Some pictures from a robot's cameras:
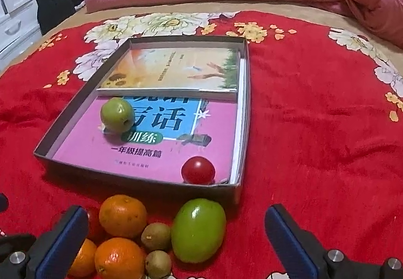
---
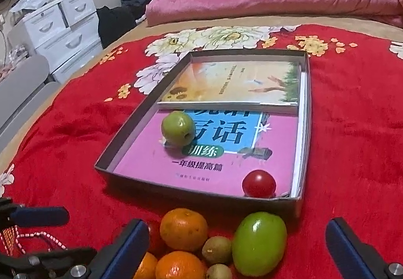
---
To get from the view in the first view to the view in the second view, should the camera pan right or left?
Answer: Left
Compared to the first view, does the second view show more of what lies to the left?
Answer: Yes
